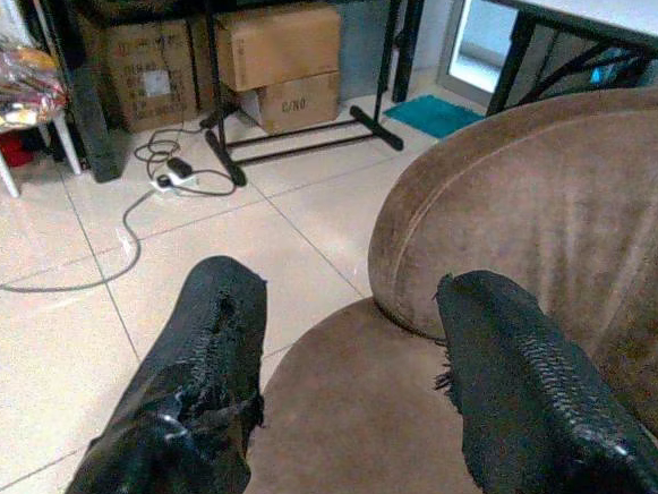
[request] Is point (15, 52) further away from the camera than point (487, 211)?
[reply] yes
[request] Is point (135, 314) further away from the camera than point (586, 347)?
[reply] yes
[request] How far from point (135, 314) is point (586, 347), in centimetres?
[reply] around 96.3 cm
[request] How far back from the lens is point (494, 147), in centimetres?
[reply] around 54.5 cm
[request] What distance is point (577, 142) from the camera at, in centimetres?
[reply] around 52.8 cm
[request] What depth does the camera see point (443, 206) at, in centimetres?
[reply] around 55.1 cm
